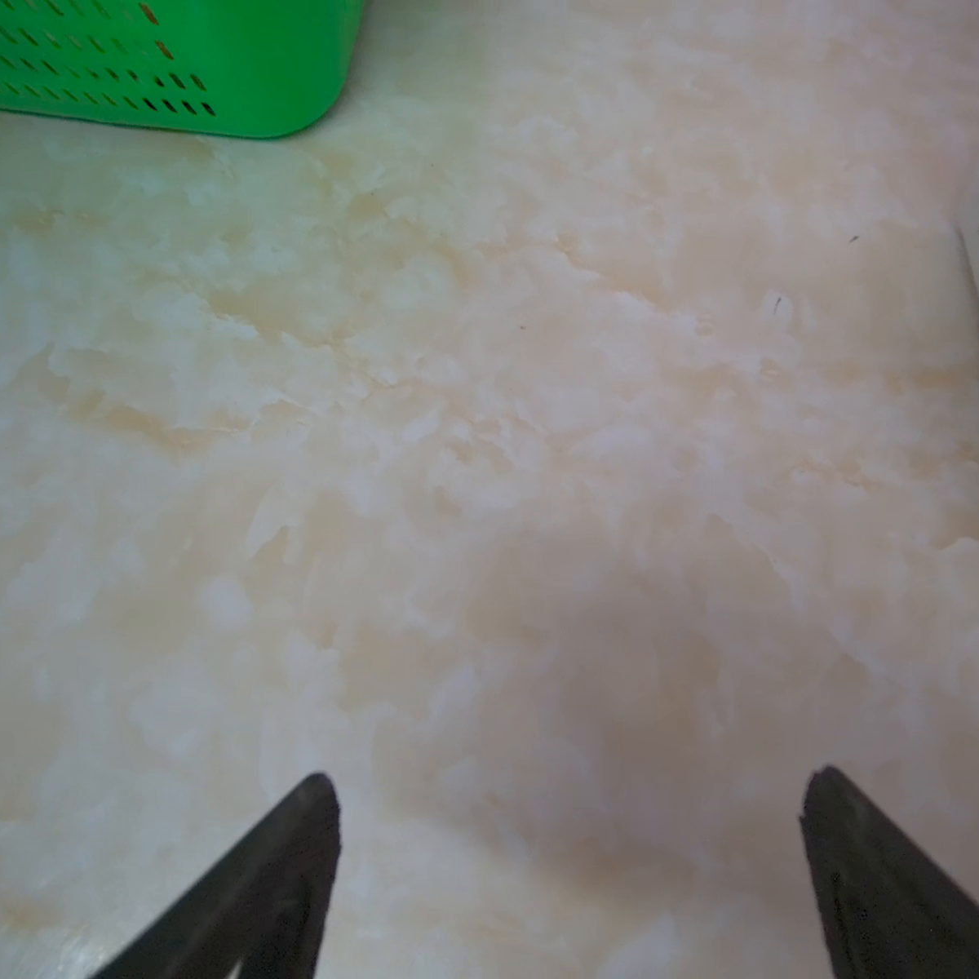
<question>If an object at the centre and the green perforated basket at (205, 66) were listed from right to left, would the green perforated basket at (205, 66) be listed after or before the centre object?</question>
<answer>after</answer>
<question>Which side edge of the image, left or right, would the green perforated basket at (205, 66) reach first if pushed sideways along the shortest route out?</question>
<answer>left</answer>
